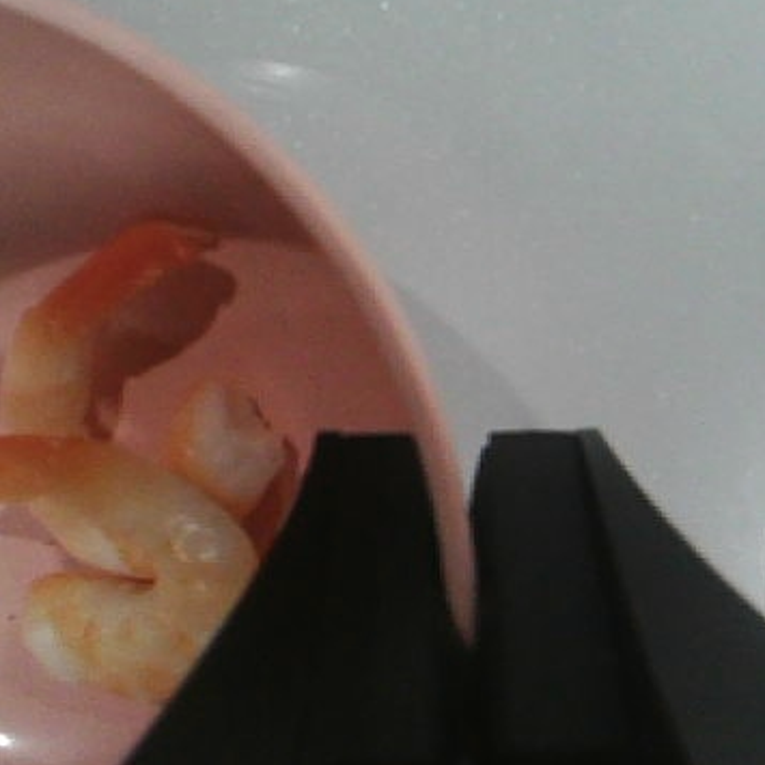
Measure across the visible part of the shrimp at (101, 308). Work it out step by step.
Actual size ≈ 3.6 cm
Endpoints: (31, 431), (151, 222)
Size in the image = √((151 - 31)² + (431 - 222)²) = 241 px
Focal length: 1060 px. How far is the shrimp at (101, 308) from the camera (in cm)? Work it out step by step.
Depth = focal length · actual size / size in the image = 1060 · 3.6 / 241 = 15.8 cm
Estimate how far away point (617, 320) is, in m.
0.155
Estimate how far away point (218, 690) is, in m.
0.073
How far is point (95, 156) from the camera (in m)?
0.151
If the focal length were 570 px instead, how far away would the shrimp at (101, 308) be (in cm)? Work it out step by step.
Depth = focal length · actual size / size in the image = 570 · 3.6 / 241 = 8.5 cm
